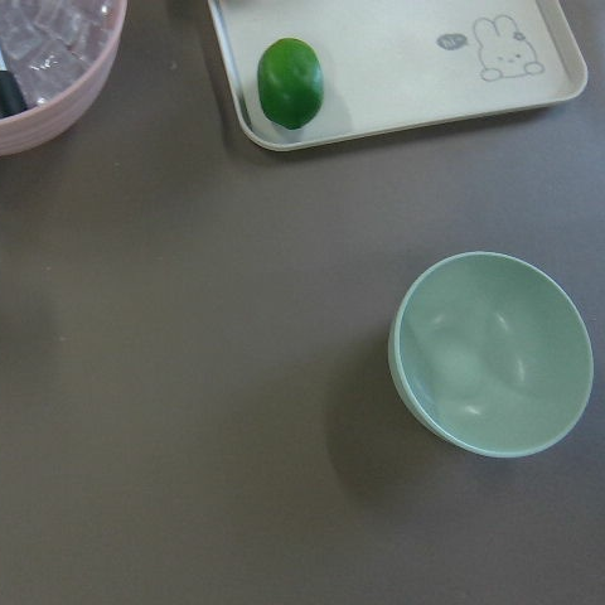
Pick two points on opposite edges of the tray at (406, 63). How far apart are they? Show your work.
True span ≈ 30.7 cm
Edges: (227, 74), (586, 74)
Span in pixels = 586 - 227 = 359 px
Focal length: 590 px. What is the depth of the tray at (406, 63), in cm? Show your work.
Distance = focal length × true span / span in pixels = 590 × 30.7 / 359 = 50.5 cm
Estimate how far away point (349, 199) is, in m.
0.453
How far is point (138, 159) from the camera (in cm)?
44.4
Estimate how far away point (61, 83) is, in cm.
38.2
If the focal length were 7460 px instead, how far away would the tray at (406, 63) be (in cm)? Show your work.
Distance = focal length × true span / span in pixels = 7460 × 30.7 / 359 = 637.9 cm
